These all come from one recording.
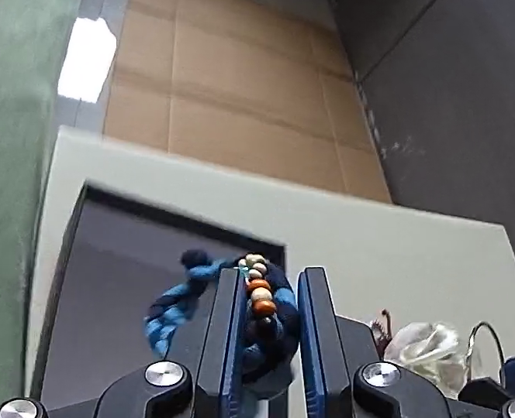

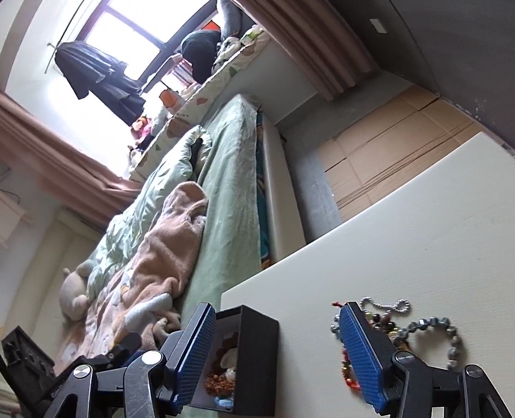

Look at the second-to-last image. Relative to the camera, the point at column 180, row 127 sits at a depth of 93.9 cm.
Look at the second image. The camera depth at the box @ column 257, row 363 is 22.2 cm.
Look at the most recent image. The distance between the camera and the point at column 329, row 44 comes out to 122.5 cm.
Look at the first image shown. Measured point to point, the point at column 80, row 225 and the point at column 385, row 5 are 129.6 cm apart.
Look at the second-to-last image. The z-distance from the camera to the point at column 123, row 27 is 100.2 cm.
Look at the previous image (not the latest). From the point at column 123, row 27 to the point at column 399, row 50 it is 71.3 cm.
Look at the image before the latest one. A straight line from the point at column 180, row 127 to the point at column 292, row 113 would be 31.6 cm long.
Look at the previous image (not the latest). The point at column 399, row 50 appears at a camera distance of 118.8 cm.
